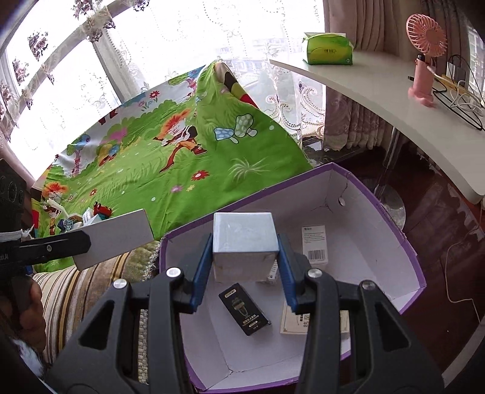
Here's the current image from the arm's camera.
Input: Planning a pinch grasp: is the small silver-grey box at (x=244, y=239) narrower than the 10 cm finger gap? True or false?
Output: True
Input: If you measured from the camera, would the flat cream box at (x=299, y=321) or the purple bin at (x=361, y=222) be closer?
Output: The flat cream box
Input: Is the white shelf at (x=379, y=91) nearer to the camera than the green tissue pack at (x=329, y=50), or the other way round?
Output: The white shelf
